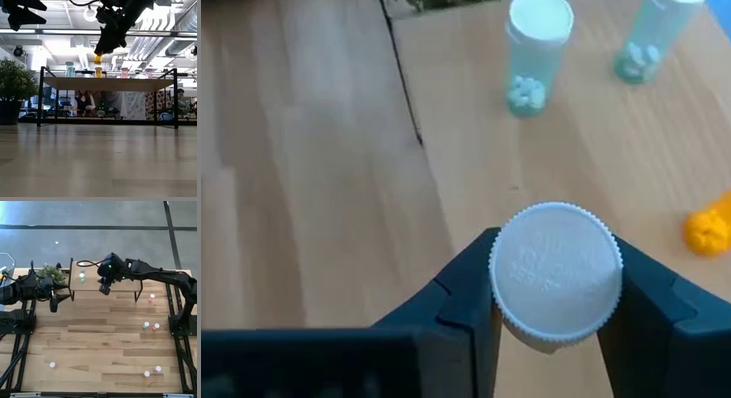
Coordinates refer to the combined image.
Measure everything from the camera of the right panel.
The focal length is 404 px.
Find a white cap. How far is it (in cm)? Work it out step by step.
Location: (556, 267)
Edges: (529, 208), (584, 338)
Size in the image = sqrt((584 - 529)^2 + (338 - 208)^2) = 141 px
Real size ≈ 2.7 cm
Distance = focal length * real size / size in the image = 404 * 2.7 / 141 = 7.7 cm
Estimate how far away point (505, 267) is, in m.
0.078
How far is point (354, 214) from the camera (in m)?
0.336
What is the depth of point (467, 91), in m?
0.217
